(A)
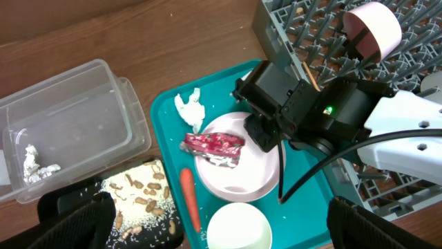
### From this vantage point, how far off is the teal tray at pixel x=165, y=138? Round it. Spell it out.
fifty centimetres

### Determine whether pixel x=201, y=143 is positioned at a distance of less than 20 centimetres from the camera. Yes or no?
no

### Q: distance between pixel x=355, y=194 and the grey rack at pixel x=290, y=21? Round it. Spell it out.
thirty-nine centimetres

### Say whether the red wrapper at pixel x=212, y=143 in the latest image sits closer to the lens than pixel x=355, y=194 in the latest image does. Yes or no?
no

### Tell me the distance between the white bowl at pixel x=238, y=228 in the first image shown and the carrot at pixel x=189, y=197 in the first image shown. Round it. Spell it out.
eleven centimetres

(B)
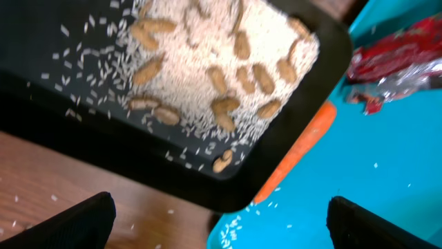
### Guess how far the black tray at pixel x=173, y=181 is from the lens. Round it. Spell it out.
twenty-two centimetres

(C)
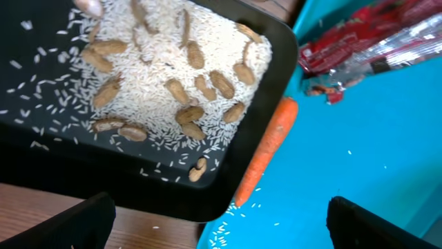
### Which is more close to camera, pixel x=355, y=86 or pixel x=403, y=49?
pixel x=403, y=49

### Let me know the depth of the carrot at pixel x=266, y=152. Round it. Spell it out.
twenty-one centimetres

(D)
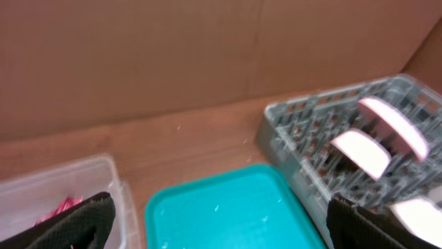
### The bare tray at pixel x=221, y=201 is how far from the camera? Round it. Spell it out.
forty-seven centimetres

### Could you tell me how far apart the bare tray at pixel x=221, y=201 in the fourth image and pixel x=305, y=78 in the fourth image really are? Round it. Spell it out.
forty-eight centimetres

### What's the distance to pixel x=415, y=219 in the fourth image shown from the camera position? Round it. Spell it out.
thirty-six centimetres

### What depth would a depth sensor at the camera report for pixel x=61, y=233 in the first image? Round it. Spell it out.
seven centimetres

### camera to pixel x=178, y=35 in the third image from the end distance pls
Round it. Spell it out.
eighteen centimetres

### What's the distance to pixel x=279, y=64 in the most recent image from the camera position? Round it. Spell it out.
sixty-five centimetres

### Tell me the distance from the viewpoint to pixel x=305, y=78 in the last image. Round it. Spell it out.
seventy-three centimetres

